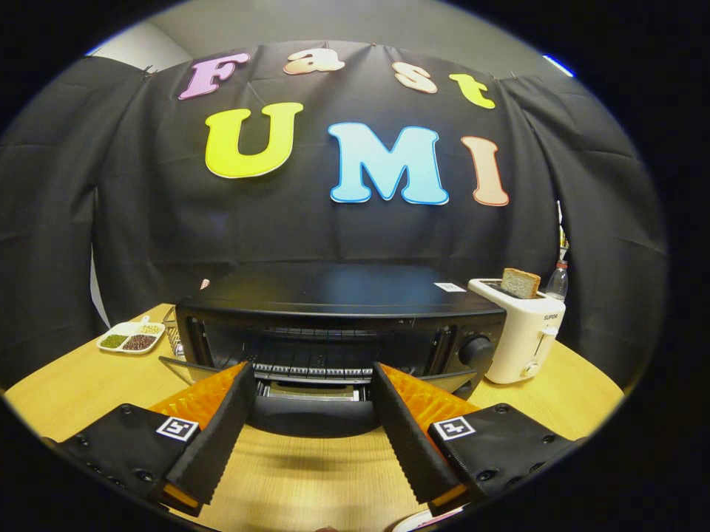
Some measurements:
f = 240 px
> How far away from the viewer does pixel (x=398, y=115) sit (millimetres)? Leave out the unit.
613
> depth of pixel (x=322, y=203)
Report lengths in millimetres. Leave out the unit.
624
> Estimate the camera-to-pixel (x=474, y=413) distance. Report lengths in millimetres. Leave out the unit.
70
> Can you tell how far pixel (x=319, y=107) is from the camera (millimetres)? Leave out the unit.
579
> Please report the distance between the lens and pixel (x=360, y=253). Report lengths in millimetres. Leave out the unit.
657
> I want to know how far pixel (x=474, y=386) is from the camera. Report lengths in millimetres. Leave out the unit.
210
